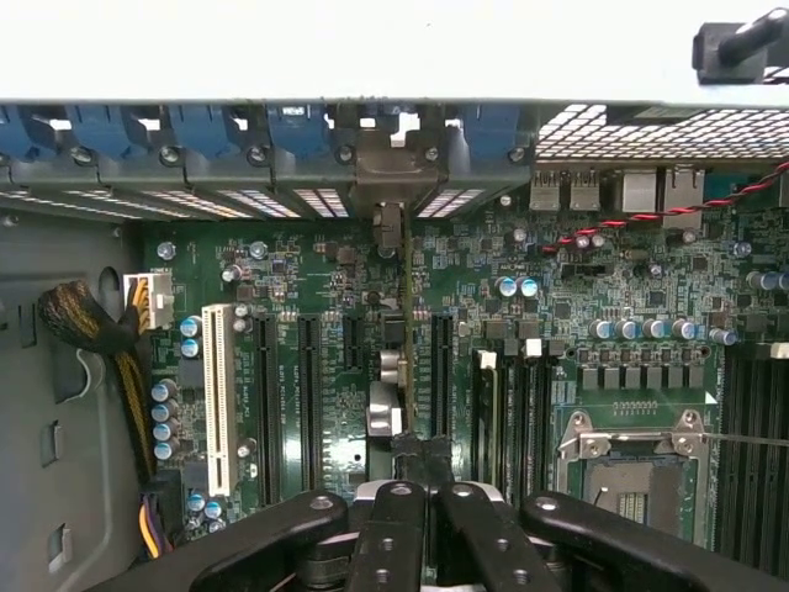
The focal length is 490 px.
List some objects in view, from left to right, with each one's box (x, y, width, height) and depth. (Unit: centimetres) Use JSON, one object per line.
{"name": "black yellow cable bundle", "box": [38, 280, 117, 205], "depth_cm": 15.4}
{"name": "blue plastic bracket", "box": [65, 105, 83, 55], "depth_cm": 10.0}
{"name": "white power connector", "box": [123, 273, 52, 56], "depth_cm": 20.3}
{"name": "silver cylindrical capacitor", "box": [150, 379, 28, 23], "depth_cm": 21.8}
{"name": "silver cylindrical capacitor", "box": [150, 400, 29, 23], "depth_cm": 21.9}
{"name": "silver cylindrical capacitor", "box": [153, 418, 27, 24], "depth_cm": 21.9}
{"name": "blue plastic bracket", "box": [169, 105, 74, 54], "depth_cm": 10.1}
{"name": "silver cylindrical capacitor", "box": [179, 316, 23, 22], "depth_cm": 21.6}
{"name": "white PCI slot", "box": [202, 305, 36, 191], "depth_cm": 21.1}
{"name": "black memory slot", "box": [253, 314, 31, 192], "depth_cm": 22.1}
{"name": "blue plastic bracket", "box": [266, 105, 66, 55], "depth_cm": 10.2}
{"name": "black memory slot", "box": [297, 314, 25, 176], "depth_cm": 22.1}
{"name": "black memory slot", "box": [430, 314, 24, 123], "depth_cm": 22.2}
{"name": "blue plastic bracket", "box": [460, 105, 63, 55], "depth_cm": 10.3}
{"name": "silver cylindrical capacitor", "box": [589, 319, 24, 20], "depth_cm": 22.4}
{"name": "silver cylindrical capacitor", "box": [615, 319, 21, 21], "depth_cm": 22.3}
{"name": "silver cylindrical capacitor", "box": [642, 319, 24, 20], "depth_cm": 22.5}
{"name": "silver cylindrical capacitor", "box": [672, 318, 23, 22], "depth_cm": 22.5}
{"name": "silver cylindrical capacitor", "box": [708, 328, 30, 19], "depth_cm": 22.6}

